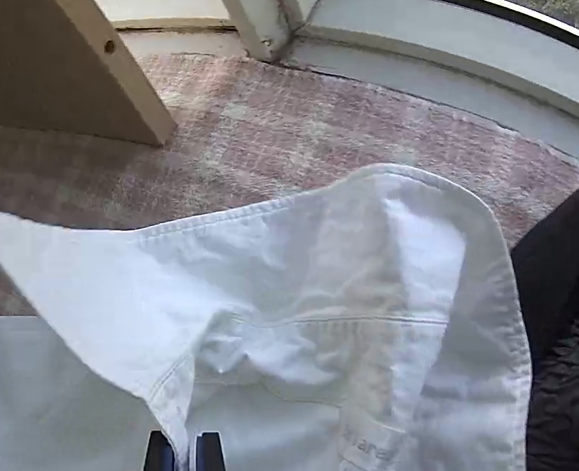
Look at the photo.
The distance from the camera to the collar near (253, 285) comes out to 15.7 cm.
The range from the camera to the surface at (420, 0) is 21.0 cm.
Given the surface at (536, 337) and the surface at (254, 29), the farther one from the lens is the surface at (254, 29).
